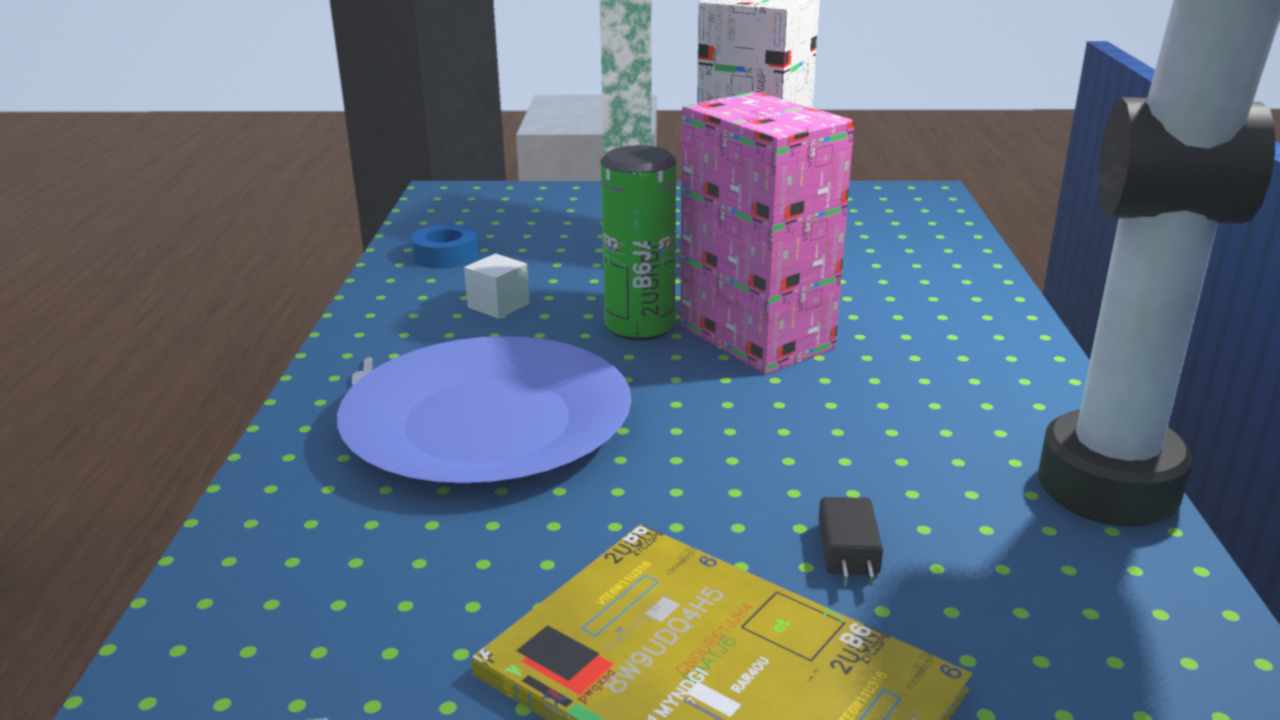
| depth to the charger at 850,537 | 0.565 m |
| depth to the point at 905,384 | 0.747 m |
| depth to the book at 705,649 | 0.506 m |
| depth to the box at 763,227 | 0.718 m |
| depth to the point at 572,530 | 0.604 m |
| depth to the point at 463,233 | 0.954 m |
| camera-to-point at 1078,283 distance | 1.088 m |
| camera-nearest of the point at 7,668 and the point at 709,569 | the point at 709,569 |
